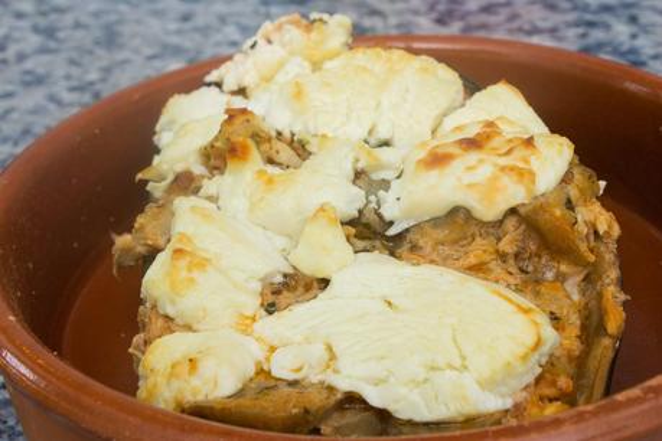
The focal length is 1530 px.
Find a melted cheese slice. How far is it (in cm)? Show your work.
Location: (413, 340)
Endpoints: (254, 329), (551, 349)
Apparent span = √((551 − 254)² + (349 − 329)²) = 298 px
Physical span ≈ 6.1 cm
Depth = focal length × physical span ÷ apparent span = 1530 × 6.1 ÷ 298 = 31.3 cm
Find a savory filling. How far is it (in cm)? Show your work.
Location: (368, 248)
Endpoints: (147, 205), (623, 296)
Apparent span = √((623 − 147)² + (296 − 205)²) = 485 px
Physical span ≈ 10.7 cm
Depth = focal length × physical span ÷ apparent span = 1530 × 10.7 ÷ 485 = 33.8 cm
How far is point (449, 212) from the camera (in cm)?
34.2
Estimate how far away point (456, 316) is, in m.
0.313
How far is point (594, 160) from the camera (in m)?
0.428
